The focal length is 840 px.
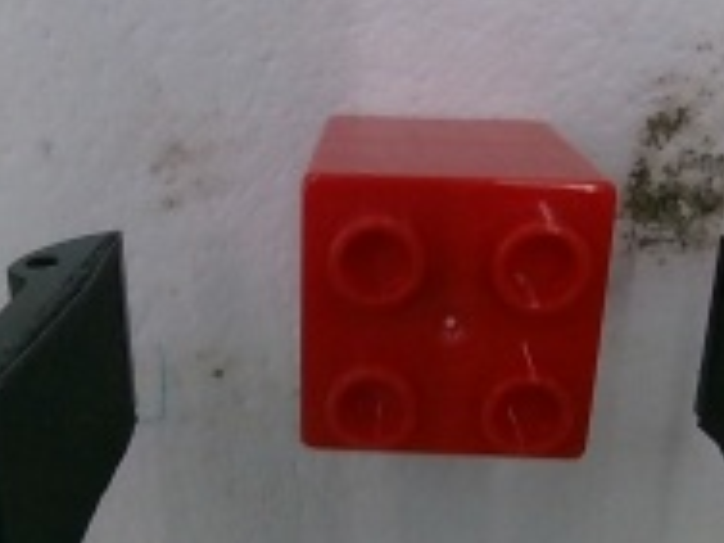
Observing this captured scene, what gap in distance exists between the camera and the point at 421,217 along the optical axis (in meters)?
0.09

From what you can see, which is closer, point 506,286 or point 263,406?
point 506,286

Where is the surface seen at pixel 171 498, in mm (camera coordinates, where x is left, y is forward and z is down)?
(32, 139, 38)

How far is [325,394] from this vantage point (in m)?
0.09

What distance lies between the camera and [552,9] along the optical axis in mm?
113

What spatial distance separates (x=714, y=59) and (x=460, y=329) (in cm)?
5.7

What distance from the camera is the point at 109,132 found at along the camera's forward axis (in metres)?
0.12

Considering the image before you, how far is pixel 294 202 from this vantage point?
0.12 metres

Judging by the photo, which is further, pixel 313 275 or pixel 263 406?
pixel 263 406

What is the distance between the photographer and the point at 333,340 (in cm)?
9.1

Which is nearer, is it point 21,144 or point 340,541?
point 21,144

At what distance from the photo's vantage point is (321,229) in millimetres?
88

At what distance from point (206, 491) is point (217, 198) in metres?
0.05

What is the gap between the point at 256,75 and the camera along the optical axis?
117mm

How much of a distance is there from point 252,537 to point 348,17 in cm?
8.6

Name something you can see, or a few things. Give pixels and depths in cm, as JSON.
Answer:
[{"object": "red four-stud brick", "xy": [456, 286], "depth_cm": 8.9}]

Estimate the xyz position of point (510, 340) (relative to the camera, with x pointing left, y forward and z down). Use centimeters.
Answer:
(-1.6, 9.1, 0.7)

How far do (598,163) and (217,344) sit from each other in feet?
0.21
